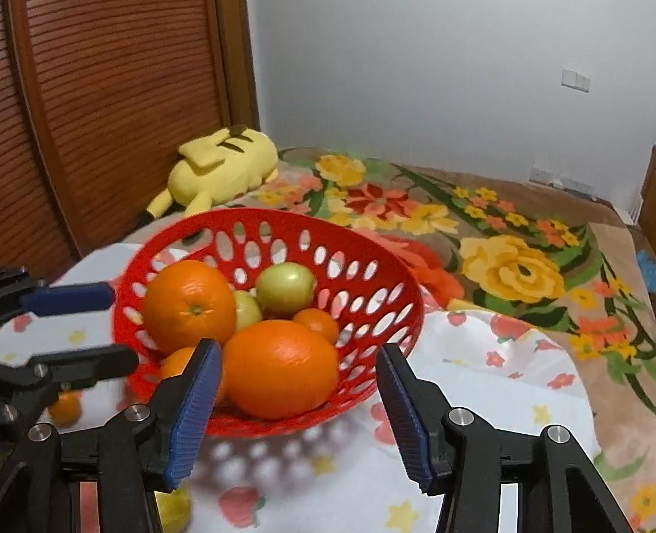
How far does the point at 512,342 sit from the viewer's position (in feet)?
1.684

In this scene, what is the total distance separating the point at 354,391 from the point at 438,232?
812 millimetres

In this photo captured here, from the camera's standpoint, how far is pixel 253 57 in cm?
196.7

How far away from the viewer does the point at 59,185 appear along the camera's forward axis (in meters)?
0.653

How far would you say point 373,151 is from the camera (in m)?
2.088

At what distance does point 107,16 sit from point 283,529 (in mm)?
1078

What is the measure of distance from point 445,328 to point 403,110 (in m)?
1.650

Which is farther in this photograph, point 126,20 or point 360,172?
point 360,172

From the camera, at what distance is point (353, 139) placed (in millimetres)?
2089

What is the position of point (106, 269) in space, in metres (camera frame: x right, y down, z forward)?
(-0.313, 0.007, 0.422)

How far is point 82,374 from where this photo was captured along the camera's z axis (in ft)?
0.388

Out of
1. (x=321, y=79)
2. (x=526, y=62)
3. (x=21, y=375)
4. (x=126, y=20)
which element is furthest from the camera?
(x=321, y=79)

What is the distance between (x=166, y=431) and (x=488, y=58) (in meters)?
1.997

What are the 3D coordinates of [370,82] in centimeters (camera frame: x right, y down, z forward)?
(26.7, -106.1, 181.0)

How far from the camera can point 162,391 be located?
8.3 cm

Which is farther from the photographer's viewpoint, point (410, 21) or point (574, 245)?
point (410, 21)

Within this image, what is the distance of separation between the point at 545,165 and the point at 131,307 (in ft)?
6.839

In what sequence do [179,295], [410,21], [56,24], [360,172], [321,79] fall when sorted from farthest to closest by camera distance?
[321,79] > [410,21] > [360,172] > [56,24] > [179,295]

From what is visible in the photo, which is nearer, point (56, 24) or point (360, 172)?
point (56, 24)

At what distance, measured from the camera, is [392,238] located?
948mm

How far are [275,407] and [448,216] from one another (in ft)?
3.101

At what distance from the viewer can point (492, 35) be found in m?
1.359

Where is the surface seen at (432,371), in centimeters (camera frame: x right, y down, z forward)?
(9.8, 9.7, 30.4)
